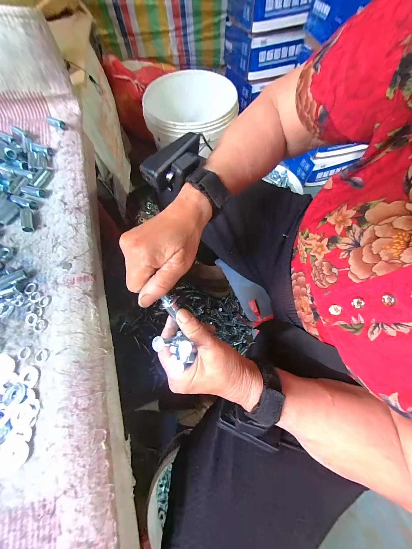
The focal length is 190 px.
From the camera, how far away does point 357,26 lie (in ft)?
0.524

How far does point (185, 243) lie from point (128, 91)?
2.724 feet

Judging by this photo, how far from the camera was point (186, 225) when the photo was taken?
0.622 ft

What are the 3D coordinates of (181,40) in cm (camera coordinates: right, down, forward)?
(-11.1, -107.3, 89.2)

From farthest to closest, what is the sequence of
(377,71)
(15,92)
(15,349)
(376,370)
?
(15,92)
(15,349)
(376,370)
(377,71)

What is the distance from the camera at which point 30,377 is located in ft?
0.687

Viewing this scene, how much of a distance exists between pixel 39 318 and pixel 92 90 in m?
0.613

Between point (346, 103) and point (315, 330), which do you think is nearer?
point (346, 103)

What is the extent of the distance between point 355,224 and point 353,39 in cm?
15.0

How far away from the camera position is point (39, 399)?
202 mm

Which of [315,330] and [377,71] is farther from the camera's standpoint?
[315,330]

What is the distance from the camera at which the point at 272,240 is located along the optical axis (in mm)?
356

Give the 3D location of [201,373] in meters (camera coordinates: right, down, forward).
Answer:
(-0.004, 0.098, 0.191)

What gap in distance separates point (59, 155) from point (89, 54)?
20.78 inches

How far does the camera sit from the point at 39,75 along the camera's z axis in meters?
0.330

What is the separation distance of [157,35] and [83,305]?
4.240 ft

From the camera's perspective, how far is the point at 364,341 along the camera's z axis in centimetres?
19.8

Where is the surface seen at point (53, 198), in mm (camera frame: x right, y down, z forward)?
(-231, -114, 294)

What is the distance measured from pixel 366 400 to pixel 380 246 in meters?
0.172

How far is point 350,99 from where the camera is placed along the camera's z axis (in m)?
0.172

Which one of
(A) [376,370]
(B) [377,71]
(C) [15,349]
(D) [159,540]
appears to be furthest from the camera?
(D) [159,540]

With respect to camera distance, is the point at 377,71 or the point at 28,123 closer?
the point at 377,71

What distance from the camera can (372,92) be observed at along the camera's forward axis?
0.532ft
